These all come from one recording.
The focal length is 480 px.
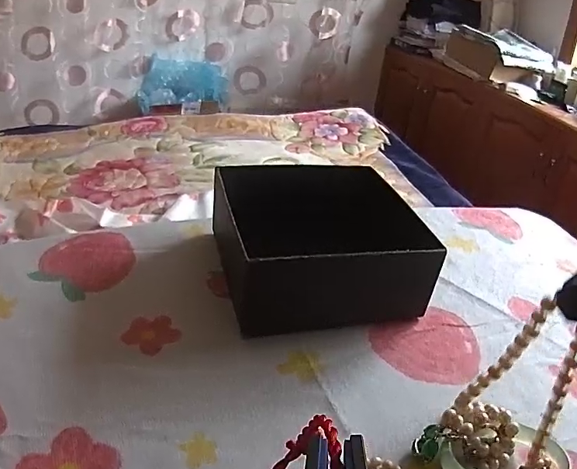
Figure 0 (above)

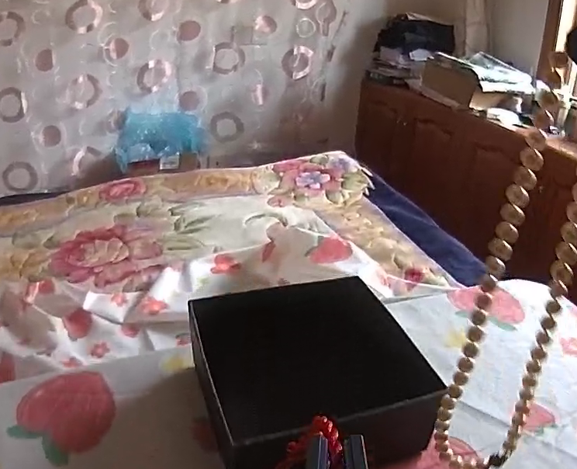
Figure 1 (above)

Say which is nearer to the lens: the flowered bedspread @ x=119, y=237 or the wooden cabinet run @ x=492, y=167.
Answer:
flowered bedspread
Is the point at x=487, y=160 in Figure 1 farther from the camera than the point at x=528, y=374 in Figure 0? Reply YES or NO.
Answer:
YES.
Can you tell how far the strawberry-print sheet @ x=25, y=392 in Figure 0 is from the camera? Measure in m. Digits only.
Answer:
0.227
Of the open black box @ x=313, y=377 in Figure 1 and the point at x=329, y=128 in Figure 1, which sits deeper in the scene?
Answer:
point at x=329, y=128 in Figure 1
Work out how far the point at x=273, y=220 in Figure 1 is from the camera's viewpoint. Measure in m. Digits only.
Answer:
1.221
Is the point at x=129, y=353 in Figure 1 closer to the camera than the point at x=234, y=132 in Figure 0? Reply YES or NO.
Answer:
YES.
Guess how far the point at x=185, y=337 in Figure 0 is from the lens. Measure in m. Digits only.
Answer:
0.278
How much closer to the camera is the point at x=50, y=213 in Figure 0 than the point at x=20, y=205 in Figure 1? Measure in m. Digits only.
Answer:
0.353
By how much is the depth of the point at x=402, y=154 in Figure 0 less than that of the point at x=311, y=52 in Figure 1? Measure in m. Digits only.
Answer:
0.695
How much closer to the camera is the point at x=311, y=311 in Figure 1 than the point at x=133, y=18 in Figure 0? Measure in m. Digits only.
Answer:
1.480
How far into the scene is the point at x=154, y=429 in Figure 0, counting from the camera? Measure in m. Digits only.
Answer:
0.219
